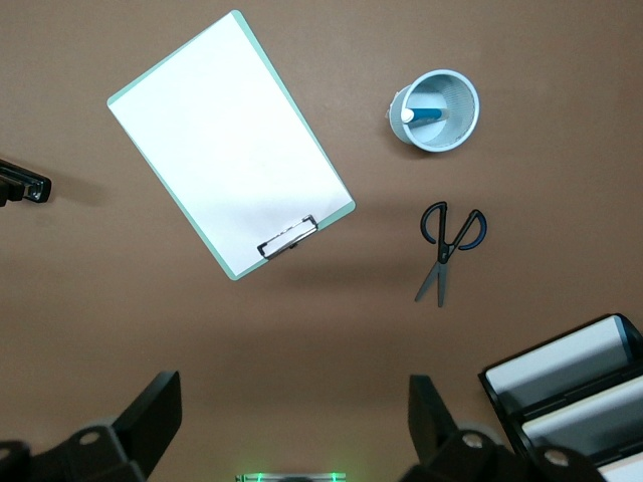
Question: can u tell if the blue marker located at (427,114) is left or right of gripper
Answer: Right.

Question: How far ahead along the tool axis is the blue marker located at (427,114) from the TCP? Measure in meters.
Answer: 0.328 meters.

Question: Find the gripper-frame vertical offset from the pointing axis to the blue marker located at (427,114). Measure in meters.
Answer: Up by 0.178 meters.

